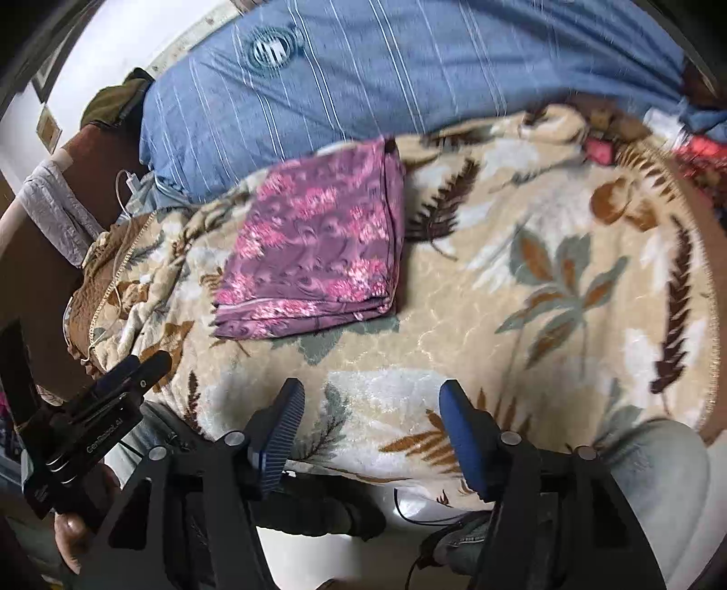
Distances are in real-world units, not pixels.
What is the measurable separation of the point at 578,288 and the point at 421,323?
16.3 cm

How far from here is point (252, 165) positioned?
53.2 centimetres

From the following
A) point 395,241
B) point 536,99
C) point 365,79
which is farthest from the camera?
point 365,79

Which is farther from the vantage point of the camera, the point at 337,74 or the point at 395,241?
the point at 337,74

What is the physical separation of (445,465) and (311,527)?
0.346 m

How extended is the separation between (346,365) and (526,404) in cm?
16.8

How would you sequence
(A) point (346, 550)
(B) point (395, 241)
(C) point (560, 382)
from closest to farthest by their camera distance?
(C) point (560, 382) < (B) point (395, 241) < (A) point (346, 550)

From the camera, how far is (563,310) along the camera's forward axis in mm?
210

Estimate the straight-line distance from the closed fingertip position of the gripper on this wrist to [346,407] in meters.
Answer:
0.130

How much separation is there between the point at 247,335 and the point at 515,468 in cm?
28.1

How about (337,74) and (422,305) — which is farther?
(337,74)

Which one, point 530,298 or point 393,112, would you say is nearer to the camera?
point 530,298

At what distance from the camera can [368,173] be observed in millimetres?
311

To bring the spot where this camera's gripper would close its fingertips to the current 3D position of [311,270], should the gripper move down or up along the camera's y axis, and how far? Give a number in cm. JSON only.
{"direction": "up", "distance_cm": 7.7}

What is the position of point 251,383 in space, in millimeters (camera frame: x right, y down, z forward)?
(-133, 82, 287)

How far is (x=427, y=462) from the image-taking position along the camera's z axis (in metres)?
0.215

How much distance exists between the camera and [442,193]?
13.19 inches

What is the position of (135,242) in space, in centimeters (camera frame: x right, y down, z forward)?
(-54.6, -15.8, 46.6)

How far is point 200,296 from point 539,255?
46.1 cm

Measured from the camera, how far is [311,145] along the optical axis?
0.490m

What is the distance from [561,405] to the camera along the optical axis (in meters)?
0.182

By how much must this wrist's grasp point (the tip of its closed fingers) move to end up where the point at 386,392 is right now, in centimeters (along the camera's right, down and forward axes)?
(1.4, 3.6, 11.0)

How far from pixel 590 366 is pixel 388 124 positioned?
496 millimetres

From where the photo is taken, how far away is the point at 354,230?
0.278 m

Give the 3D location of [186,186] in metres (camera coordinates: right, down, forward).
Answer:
(-0.477, -0.323, 0.561)

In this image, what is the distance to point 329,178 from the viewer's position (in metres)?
0.338

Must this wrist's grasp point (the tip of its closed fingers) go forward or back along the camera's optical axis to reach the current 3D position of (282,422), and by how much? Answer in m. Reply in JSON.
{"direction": "back", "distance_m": 0.039}
